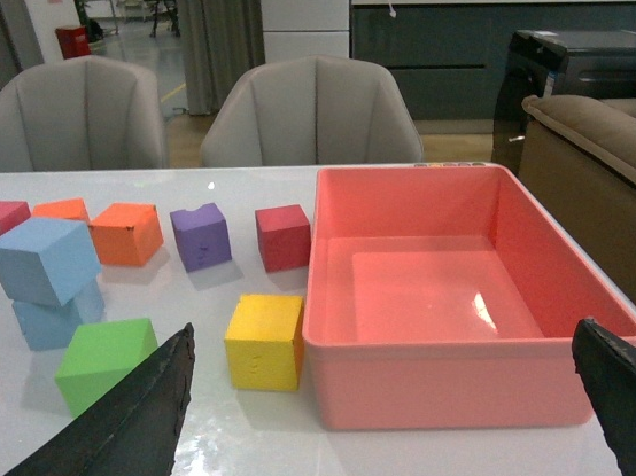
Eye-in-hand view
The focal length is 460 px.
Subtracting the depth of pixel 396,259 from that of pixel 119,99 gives 47.0 centimeters.
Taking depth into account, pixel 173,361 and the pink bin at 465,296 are 47.4 centimeters apart.
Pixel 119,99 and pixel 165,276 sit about 66.2 centimeters from each other.
